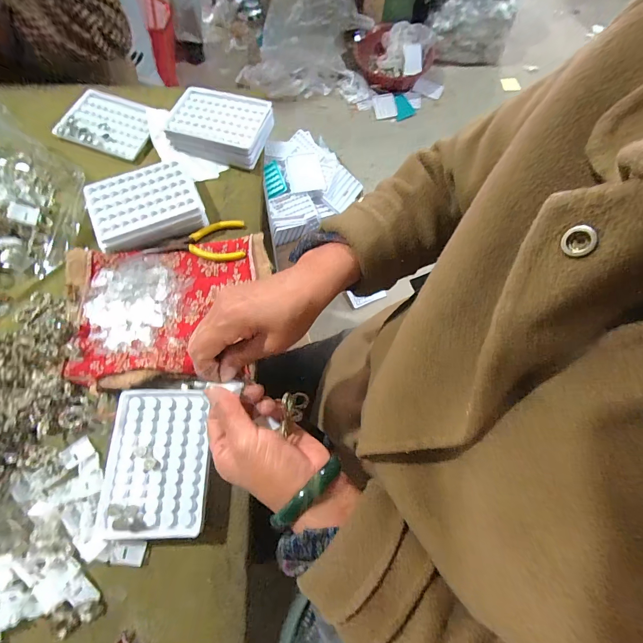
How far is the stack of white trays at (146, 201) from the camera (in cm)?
42.1
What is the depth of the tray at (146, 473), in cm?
32.7
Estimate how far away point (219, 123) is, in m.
0.46
